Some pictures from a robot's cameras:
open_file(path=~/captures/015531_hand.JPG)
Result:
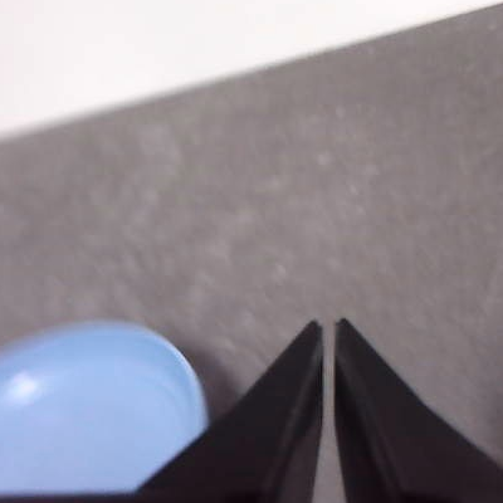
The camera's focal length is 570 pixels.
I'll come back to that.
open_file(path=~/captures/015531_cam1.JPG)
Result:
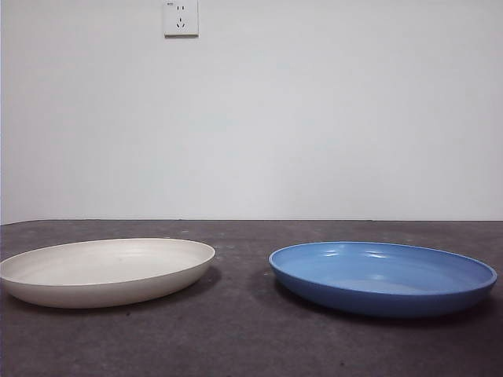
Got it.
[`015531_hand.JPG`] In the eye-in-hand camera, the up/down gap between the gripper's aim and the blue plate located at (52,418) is 14 cm down.
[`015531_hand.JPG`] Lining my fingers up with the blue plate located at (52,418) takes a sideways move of 15 cm to the left.
